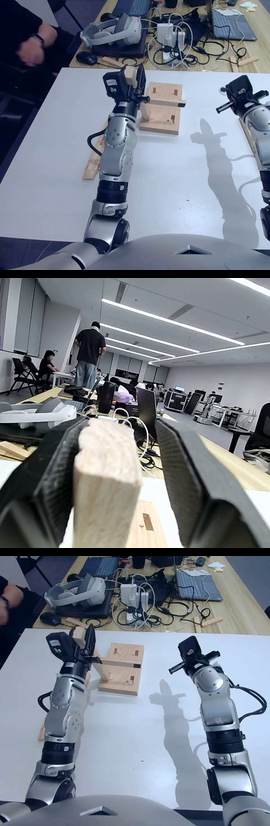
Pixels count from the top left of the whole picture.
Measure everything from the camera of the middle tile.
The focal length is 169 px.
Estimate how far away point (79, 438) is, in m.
0.078
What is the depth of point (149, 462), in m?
0.530
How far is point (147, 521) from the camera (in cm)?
28.7
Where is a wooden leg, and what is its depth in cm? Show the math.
Location: (107, 485)
Endpoints: (73, 483), (141, 483)
Apparent span = 141 − 73 = 68 px
Physical span ≈ 2.5 cm
Distance from the camera = focal length × physical span / apparent span = 169 × 2.5 / 68 = 6.2 cm
